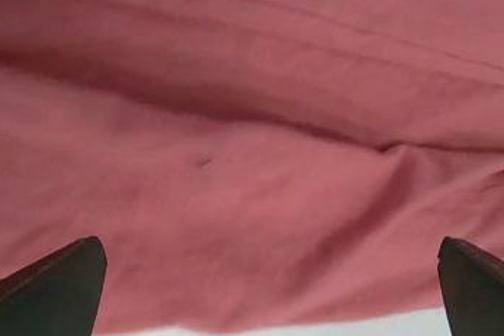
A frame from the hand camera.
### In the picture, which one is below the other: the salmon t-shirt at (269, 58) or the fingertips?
the fingertips

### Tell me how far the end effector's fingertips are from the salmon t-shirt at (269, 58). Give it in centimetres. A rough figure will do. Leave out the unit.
11

